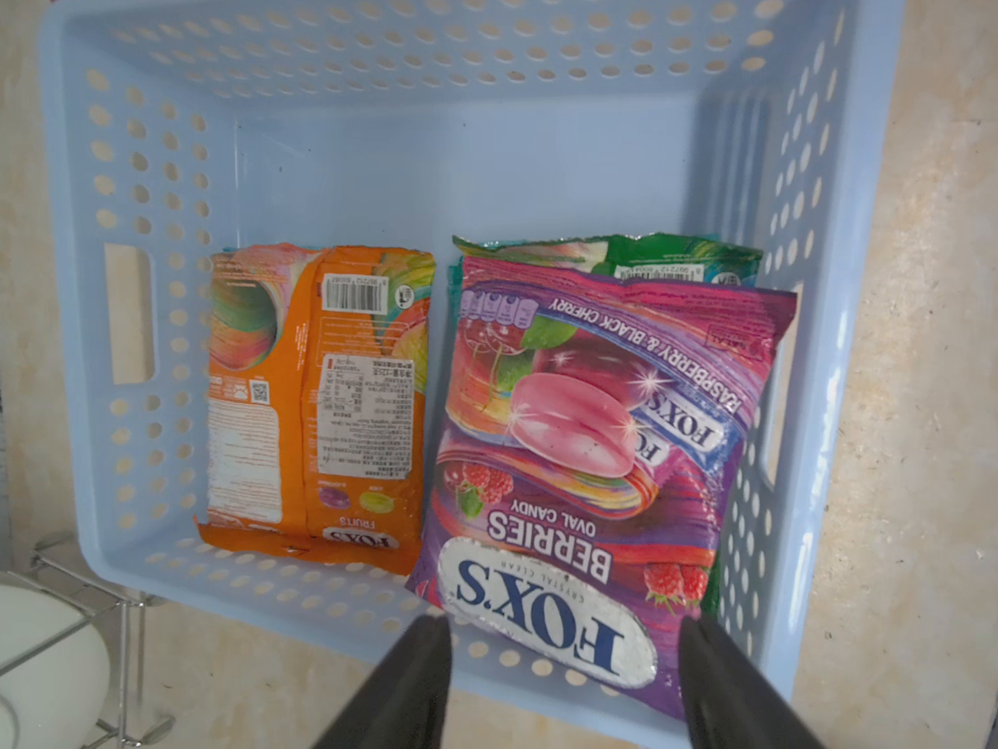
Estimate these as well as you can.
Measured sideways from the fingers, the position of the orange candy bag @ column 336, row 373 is 11.1 cm left.
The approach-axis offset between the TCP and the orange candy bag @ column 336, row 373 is 14.2 cm.
